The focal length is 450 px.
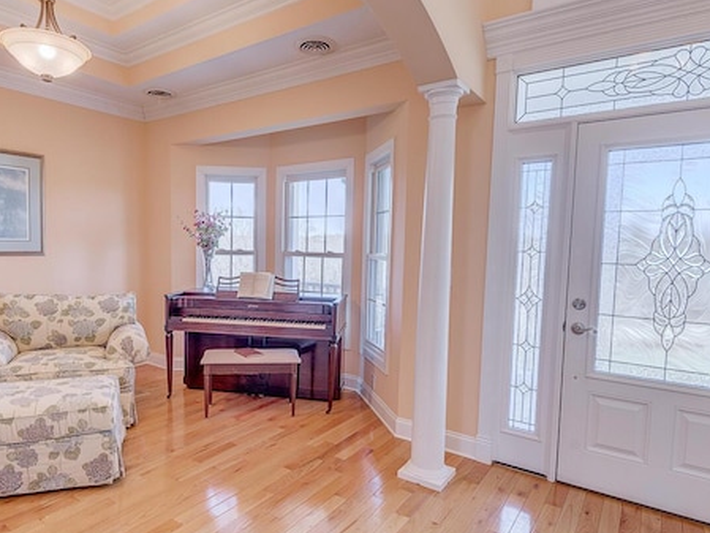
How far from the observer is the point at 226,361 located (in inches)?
132

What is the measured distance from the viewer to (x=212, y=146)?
449 centimetres

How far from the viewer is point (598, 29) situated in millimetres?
2574

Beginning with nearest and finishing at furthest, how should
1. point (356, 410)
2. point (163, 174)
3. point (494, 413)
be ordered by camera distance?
point (494, 413), point (356, 410), point (163, 174)

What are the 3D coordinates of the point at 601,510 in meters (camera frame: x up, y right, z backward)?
(-1.27, 1.26, -2.46)

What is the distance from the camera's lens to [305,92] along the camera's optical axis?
361 cm

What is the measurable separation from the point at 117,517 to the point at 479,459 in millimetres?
2116

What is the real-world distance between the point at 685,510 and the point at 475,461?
3.29ft

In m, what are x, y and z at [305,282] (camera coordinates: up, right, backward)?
(-0.16, -0.51, -4.49)

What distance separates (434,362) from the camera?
8.67ft

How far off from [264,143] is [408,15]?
106 inches

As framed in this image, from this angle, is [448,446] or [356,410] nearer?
[448,446]

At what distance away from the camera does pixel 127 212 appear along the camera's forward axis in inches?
176

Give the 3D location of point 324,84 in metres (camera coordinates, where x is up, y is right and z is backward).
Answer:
(1.38, -0.25, -3.51)

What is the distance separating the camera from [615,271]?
2.60 m

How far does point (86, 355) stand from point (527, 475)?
3.13 metres

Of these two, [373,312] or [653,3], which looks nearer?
[653,3]

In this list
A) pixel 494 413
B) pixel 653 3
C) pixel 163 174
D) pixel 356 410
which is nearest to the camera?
pixel 653 3

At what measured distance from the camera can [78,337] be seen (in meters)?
3.38

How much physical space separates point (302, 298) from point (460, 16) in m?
2.25

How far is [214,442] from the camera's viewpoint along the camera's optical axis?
9.53 feet

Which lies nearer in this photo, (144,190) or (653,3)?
(653,3)

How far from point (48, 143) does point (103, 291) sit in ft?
4.82
